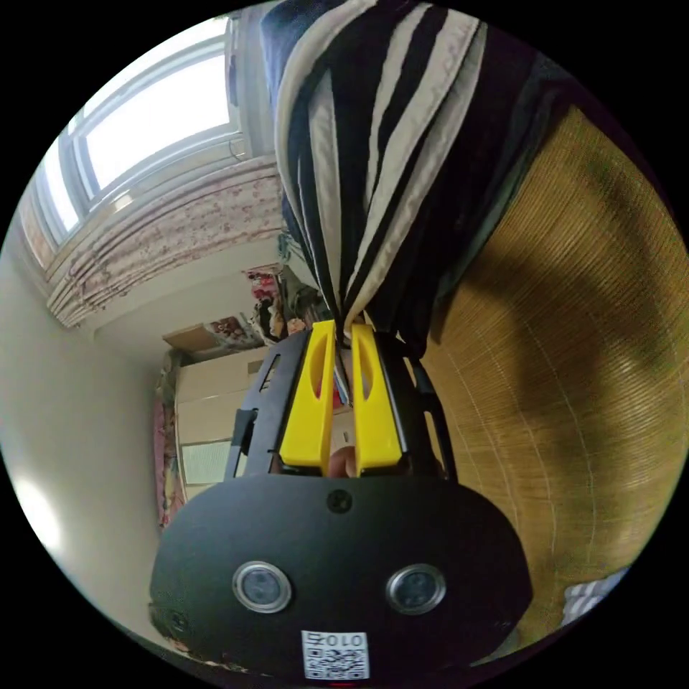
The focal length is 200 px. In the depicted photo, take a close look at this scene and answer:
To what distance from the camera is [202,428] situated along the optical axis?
5.435 feet

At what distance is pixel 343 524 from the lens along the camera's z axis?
0.040 m

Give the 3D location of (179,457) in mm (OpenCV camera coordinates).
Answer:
(-1756, 1108, 1523)

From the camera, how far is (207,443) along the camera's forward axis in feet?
5.307

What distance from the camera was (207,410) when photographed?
1.727 metres

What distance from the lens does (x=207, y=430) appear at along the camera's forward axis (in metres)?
1.660

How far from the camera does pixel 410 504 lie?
0.142 feet

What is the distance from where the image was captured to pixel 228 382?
6.080ft

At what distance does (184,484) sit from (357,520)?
2.555 meters

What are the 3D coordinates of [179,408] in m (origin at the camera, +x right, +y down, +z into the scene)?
(-1.805, 0.600, 1.703)

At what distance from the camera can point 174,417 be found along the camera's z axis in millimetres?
1678

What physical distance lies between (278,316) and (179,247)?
0.894m

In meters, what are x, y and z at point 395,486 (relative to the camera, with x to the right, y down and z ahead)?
(0.014, 0.037, 0.048)

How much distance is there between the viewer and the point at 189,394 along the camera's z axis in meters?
1.767
